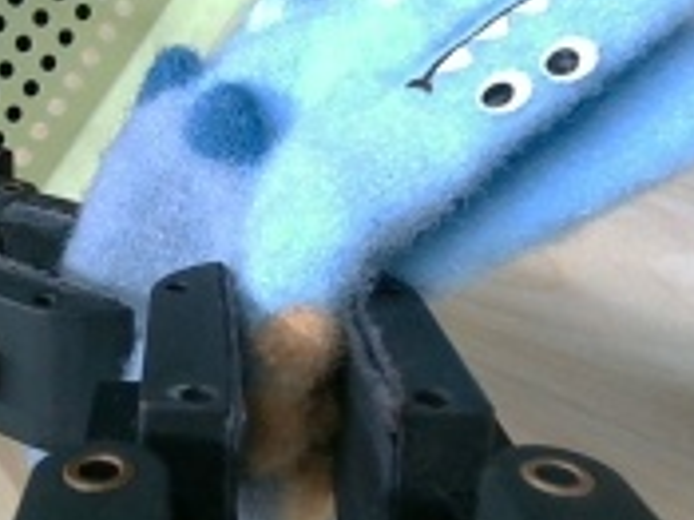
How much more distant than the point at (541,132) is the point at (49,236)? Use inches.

2.4 inches

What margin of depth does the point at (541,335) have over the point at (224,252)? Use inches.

5.3 inches

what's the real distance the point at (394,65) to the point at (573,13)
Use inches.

0.8 inches

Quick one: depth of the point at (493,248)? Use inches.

3.9 inches

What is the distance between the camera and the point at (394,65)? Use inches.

3.9 inches

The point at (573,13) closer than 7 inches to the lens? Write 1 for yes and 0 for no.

1

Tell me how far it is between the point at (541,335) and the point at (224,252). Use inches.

5.9 inches

